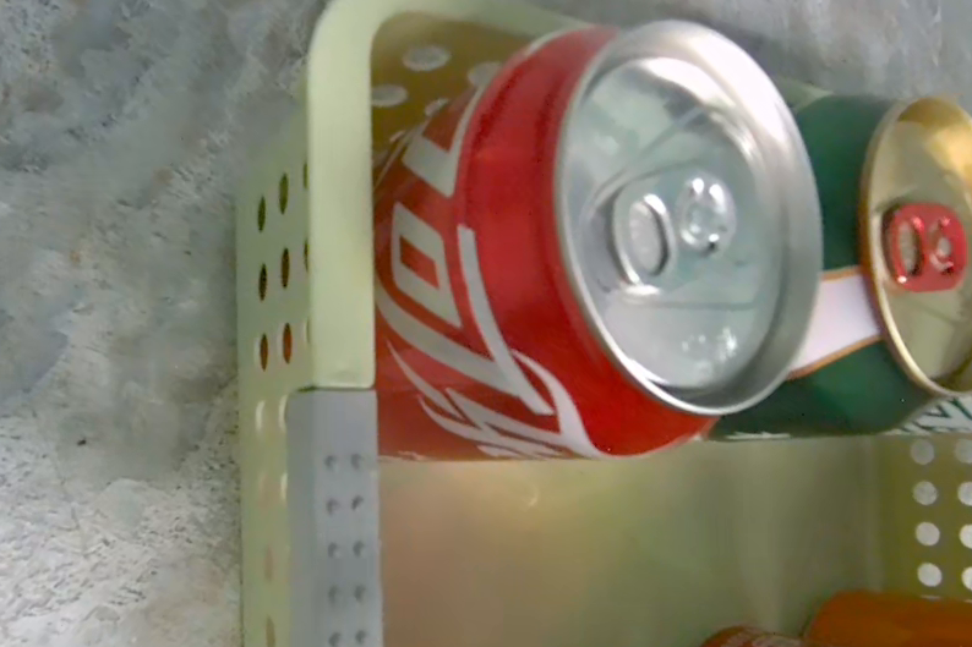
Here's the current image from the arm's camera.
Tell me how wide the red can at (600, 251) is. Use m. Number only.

0.070

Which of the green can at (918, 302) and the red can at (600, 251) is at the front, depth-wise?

red can

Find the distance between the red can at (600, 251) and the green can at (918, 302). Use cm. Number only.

7.6

